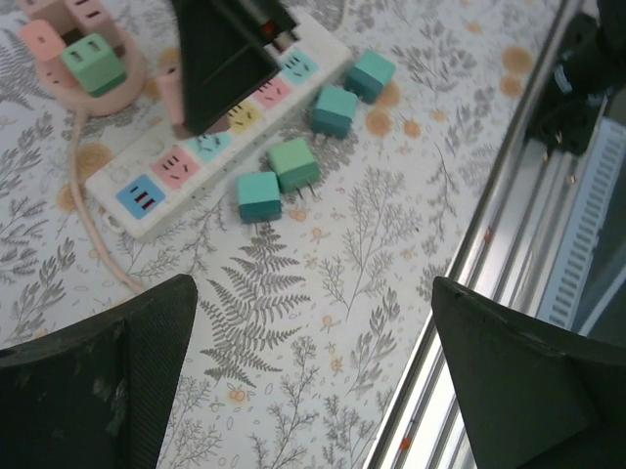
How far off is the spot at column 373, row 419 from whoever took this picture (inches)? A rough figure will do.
14 inches

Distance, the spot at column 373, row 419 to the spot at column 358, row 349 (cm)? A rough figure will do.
6 centimeters

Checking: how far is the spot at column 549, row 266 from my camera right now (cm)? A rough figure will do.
41 centimeters

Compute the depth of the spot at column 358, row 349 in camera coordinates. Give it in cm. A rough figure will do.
37 centimeters

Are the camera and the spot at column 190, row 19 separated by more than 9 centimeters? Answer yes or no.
yes

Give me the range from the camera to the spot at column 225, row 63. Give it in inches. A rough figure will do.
9 inches

